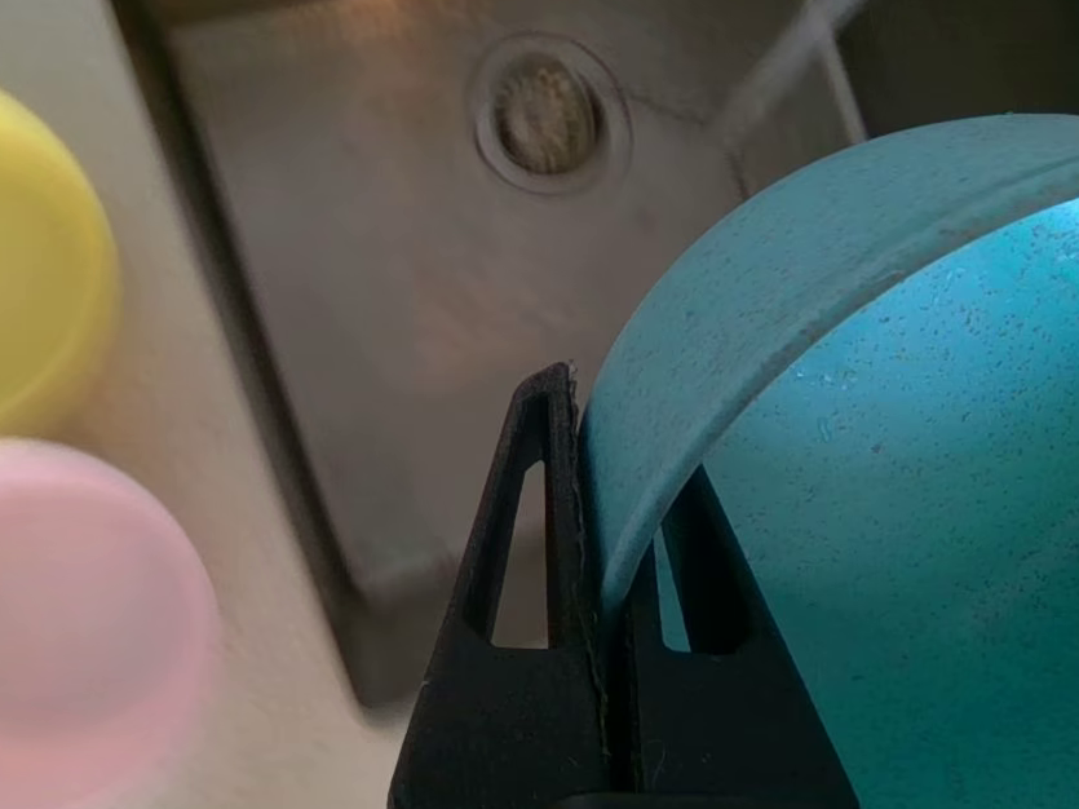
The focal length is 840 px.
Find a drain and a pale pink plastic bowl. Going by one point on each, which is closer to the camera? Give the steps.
Drain: pixel (551, 116), depth ≈ 62.1 cm
Pale pink plastic bowl: pixel (10, 620), depth ≈ 29.3 cm
Depths: 29.3 < 62.1
Answer: pale pink plastic bowl
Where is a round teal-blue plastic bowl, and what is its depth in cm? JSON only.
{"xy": [969, 353], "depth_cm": 14.3}
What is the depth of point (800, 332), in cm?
7.6
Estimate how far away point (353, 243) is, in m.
0.574
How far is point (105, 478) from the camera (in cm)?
27.2
